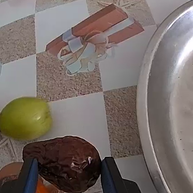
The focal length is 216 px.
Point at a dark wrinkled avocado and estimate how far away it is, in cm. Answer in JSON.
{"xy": [64, 164], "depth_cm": 11.3}
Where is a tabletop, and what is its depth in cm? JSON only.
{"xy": [15, 35], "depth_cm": 25.6}
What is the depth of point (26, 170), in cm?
10.0
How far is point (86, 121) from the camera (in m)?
0.19
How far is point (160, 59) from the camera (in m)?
0.16
